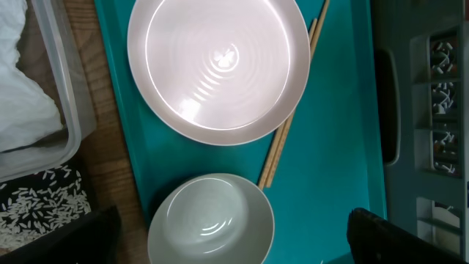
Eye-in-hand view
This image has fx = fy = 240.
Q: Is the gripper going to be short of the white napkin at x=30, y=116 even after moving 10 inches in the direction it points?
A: no
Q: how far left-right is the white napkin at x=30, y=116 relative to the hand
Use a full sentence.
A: Compared with the fingertips, the white napkin at x=30, y=116 sits off to the side by 0.177 metres to the left.
